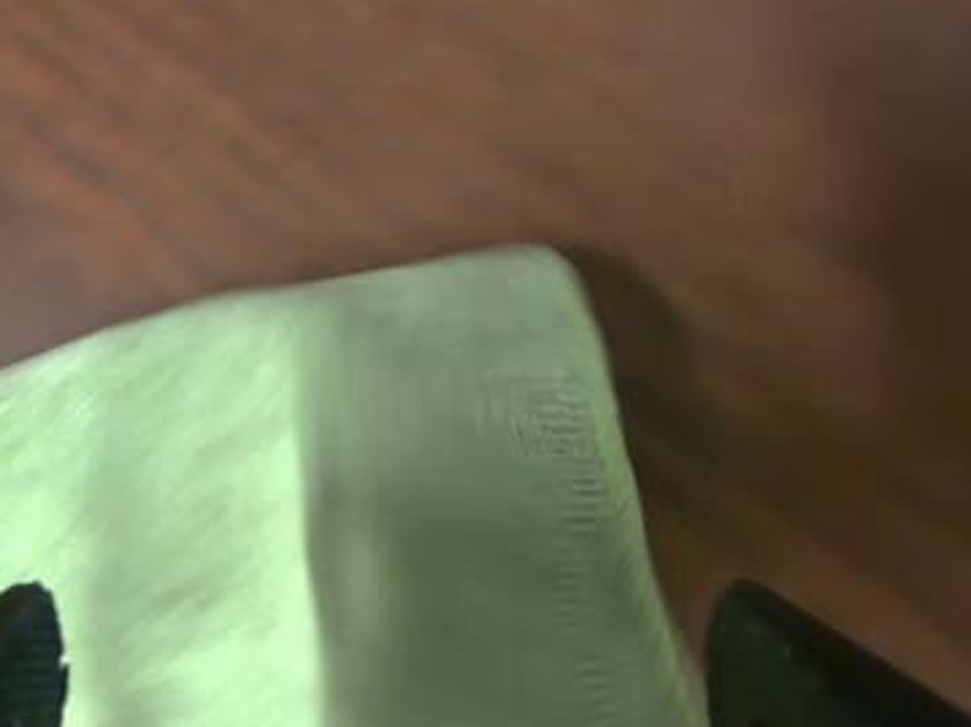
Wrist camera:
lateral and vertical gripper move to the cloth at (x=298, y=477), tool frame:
left: 0.015 m, down: 0.027 m
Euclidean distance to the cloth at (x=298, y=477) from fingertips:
0.081 m
